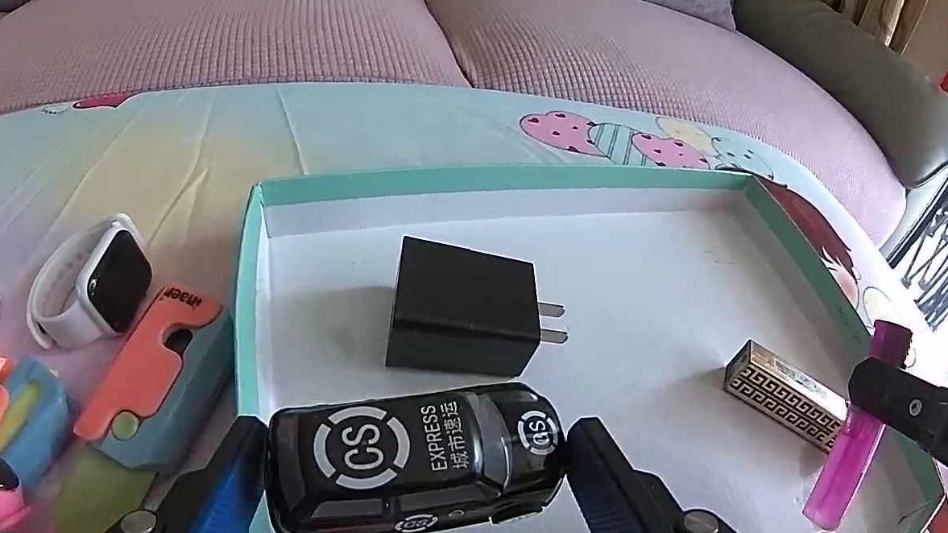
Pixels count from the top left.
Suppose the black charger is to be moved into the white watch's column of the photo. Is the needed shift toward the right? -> no
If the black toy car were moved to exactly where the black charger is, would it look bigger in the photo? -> no
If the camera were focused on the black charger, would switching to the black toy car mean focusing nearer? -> yes
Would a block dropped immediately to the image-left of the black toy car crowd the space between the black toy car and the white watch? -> yes
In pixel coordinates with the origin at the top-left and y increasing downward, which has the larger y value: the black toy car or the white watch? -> the black toy car
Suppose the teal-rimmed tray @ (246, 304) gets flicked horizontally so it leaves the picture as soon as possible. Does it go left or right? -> left
